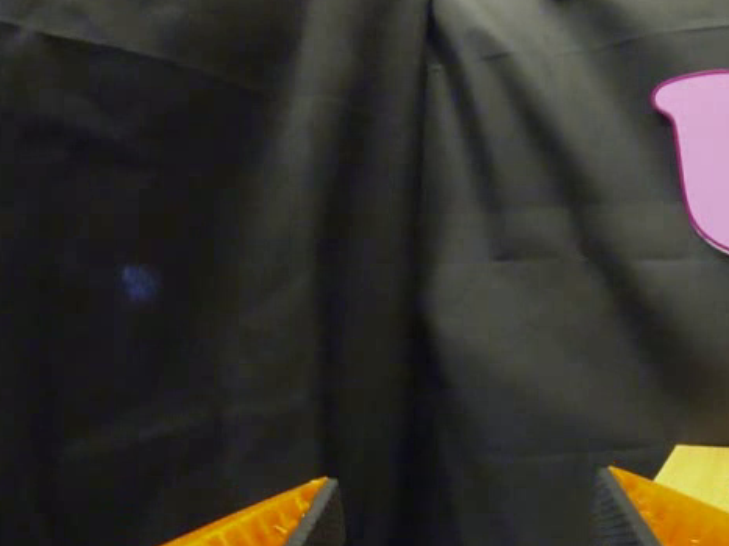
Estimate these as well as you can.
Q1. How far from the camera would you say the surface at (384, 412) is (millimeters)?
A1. approx. 661mm

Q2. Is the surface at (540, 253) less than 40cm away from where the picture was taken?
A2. no

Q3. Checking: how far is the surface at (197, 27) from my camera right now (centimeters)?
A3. approx. 41.5cm

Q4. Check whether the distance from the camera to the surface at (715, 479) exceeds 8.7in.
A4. yes

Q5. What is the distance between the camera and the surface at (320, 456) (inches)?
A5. approx. 22.3in

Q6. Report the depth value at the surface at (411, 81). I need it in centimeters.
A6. approx. 72.8cm

